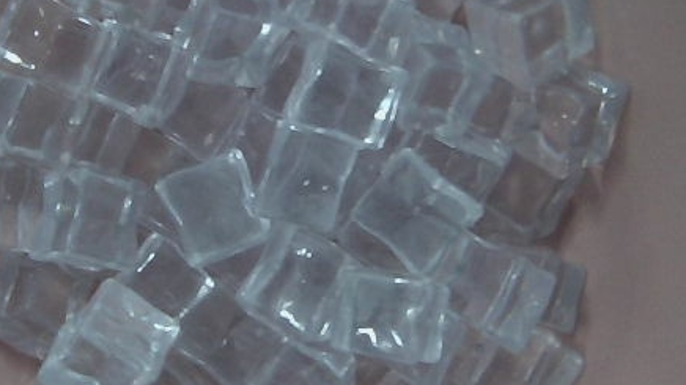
Looking at the gripper camera image, is the ice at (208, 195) narrower than 0.04 m? Yes or no?
=> yes
Should the ice be moved right or left so that it lands in the horizontal middle of the photo?
=> right
